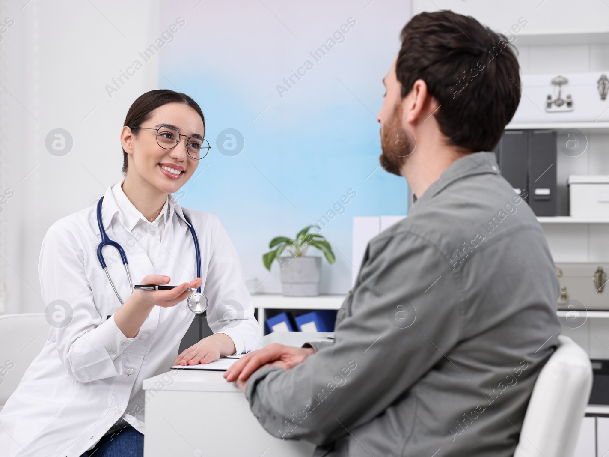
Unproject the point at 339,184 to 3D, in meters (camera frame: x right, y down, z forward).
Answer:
(0.19, -0.24, 2.81)

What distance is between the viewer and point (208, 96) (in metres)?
2.91

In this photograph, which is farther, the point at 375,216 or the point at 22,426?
the point at 375,216

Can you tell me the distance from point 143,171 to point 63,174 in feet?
6.15

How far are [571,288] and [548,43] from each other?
4.13 feet

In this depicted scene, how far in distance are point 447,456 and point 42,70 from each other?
3.11 metres

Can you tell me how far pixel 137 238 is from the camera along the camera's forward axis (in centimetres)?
136

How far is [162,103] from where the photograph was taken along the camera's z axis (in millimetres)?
1396

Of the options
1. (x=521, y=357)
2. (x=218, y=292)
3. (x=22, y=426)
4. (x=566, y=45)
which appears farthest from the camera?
(x=566, y=45)

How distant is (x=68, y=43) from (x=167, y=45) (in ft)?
1.97

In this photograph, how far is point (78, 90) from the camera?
9.88ft

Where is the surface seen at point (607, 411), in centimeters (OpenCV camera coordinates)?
(138, 83, 232)

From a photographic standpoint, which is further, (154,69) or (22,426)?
(154,69)

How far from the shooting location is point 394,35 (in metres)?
2.80

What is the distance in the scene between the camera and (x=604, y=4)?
2.66 metres

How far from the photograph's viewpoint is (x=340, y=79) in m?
2.84

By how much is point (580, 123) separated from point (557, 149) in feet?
0.55

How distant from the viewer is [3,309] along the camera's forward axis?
108 inches

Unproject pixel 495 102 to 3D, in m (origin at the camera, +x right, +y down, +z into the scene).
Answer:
(0.35, -0.23, 0.95)

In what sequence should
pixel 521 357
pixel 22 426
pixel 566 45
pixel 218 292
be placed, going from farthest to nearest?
1. pixel 566 45
2. pixel 218 292
3. pixel 22 426
4. pixel 521 357

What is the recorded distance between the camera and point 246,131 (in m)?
2.88

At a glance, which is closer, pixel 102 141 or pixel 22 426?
pixel 22 426

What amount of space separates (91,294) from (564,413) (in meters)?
1.02
